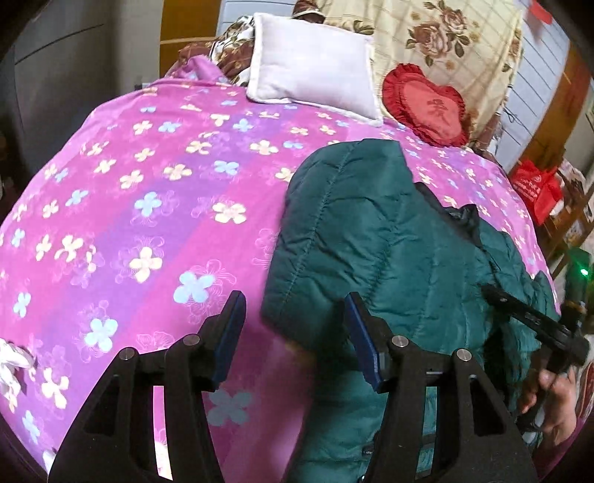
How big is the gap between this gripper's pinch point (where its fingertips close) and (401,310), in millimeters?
75

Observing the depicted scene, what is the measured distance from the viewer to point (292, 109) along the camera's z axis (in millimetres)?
501

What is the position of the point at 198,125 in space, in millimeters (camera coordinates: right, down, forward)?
(-183, -226, 370)

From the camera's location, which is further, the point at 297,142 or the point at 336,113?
the point at 336,113

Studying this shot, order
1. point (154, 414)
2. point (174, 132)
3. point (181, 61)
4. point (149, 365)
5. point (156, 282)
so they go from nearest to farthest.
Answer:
1. point (149, 365)
2. point (154, 414)
3. point (156, 282)
4. point (174, 132)
5. point (181, 61)

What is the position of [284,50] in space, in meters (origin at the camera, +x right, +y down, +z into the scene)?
(-0.028, -0.543, 0.478)

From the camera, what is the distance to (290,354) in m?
0.181

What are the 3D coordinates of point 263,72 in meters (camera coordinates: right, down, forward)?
(-0.081, -0.457, 0.486)

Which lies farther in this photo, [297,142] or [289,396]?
[297,142]

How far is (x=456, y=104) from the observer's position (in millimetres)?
692

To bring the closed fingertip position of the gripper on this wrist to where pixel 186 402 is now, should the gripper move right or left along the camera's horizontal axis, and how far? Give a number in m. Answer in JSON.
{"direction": "left", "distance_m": 0.030}

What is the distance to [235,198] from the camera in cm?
27.6

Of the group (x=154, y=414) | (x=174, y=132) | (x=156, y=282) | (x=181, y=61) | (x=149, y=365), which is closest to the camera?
(x=149, y=365)

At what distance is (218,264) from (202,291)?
33mm

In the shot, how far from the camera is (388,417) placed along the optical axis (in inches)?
1.76

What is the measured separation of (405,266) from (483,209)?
537 mm

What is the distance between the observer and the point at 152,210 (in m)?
0.239

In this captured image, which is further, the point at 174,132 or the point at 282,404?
the point at 174,132

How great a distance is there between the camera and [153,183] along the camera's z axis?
26.5 cm

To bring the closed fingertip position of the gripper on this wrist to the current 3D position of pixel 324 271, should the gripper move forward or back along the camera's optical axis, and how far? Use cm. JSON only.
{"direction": "forward", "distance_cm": 2.0}

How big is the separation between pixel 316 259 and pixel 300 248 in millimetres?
16

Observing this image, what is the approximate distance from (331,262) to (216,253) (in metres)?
0.128

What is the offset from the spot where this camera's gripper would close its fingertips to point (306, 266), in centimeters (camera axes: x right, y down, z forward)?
(0.9, -1.9, 2.7)

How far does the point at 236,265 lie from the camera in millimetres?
222

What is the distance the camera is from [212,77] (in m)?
0.527

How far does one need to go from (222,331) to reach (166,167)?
0.299 m

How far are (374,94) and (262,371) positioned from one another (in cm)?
77.8
